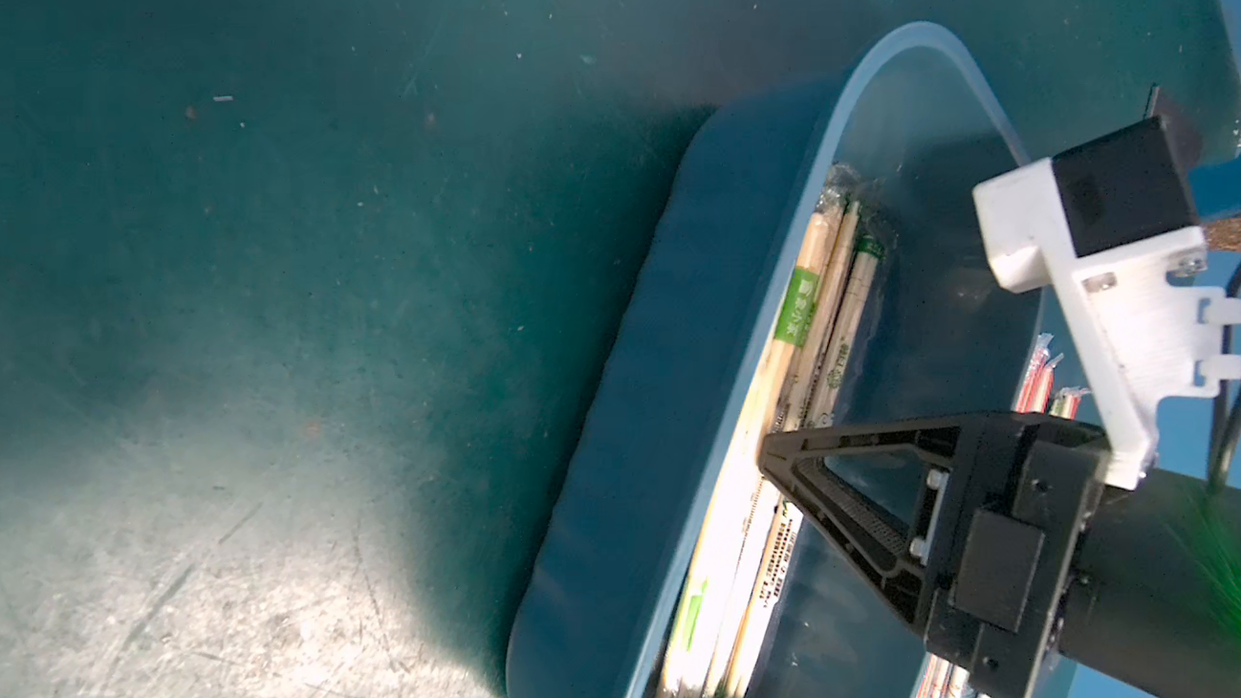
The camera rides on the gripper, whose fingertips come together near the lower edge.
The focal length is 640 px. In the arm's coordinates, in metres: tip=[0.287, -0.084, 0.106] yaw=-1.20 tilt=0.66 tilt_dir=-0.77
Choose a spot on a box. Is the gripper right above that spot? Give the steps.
Box: at (640, 381)
Spot straight below the gripper: (356, 469)
Gap right in the image: about 0.075 m
Gap up in the image: about 0.016 m
Image right, in the arm's axes = (cos(yaw), sin(yaw)) = (cos(-1.20), sin(-1.20)) = (0.362, -0.932)
Image up, in the arm's axes = (-sin(yaw), cos(yaw)) = (0.932, 0.362)
Move = gap right * image right + gap up * image up = 0.075 * (0.362, -0.932) + 0.016 * (0.932, 0.362) = (0.042, -0.064) m
New position = tip + move = (0.287, -0.084) + (0.042, -0.064) = (0.329, -0.148) m
Distance to move = sqrt(0.042^2 + (-0.064)^2) = 0.077 m
Lined up (within 0.02 m)? 0.077 >= 0.02, so no
